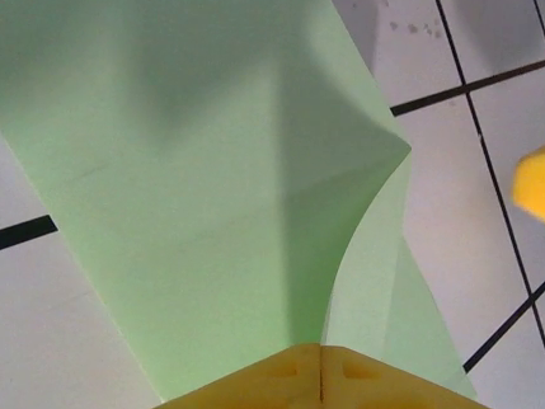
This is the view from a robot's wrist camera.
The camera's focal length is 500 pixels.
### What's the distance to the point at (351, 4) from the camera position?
17.7 centimeters

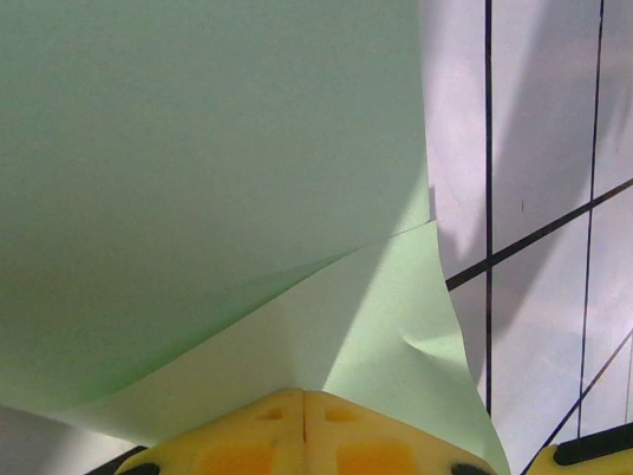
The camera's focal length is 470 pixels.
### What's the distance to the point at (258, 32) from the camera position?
8.0 centimeters

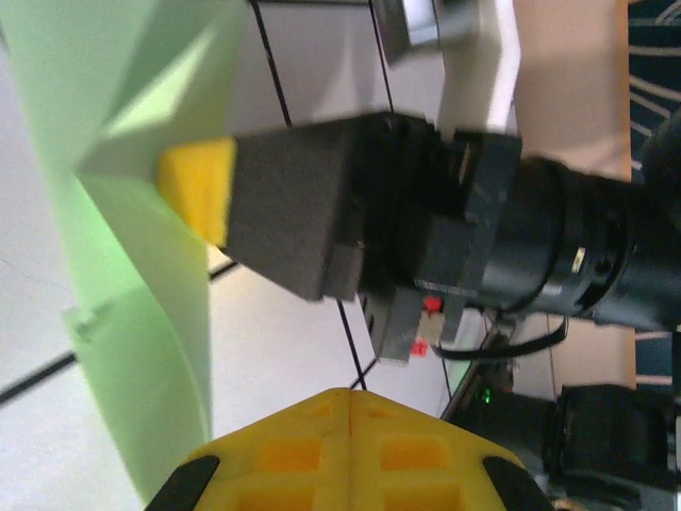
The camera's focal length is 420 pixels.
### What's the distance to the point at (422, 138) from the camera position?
12.8 centimeters

